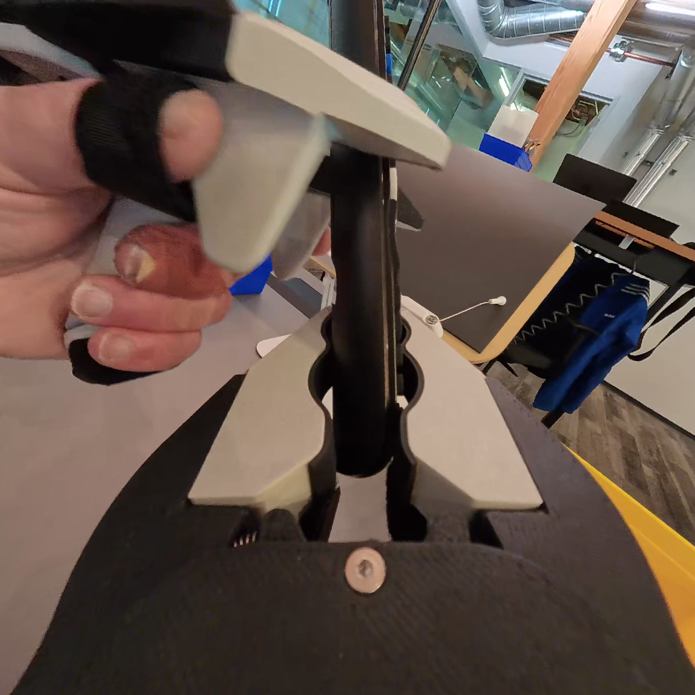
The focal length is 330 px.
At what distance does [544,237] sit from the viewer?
40.8cm

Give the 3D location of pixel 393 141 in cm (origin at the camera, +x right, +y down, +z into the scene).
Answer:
(1.2, -5.0, 7.9)

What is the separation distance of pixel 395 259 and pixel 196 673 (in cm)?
9.5

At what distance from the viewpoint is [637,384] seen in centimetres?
361.4

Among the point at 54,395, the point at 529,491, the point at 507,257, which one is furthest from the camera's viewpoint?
the point at 507,257

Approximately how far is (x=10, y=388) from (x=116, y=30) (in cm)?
34.9

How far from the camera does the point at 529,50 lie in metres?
3.214

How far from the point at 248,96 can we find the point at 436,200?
433mm

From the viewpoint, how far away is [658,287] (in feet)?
8.688

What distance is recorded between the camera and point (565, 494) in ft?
0.205

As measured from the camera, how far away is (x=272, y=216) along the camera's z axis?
0.085 metres

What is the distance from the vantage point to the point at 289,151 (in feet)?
0.268

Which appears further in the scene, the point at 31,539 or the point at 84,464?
the point at 84,464

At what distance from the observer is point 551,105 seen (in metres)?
2.175

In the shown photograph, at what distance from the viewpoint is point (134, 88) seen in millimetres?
80

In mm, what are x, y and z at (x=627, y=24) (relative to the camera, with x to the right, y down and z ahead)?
(1887, -2171, 2093)

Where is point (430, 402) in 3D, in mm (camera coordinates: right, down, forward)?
(22, 14, 84)

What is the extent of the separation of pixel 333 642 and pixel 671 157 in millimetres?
4748

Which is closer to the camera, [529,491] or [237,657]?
[237,657]

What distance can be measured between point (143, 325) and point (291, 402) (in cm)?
7.0

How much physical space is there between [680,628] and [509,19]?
14.011 feet

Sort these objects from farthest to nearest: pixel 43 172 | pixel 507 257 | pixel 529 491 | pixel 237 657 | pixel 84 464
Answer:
pixel 507 257, pixel 84 464, pixel 43 172, pixel 529 491, pixel 237 657

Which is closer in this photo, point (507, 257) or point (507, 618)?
point (507, 618)
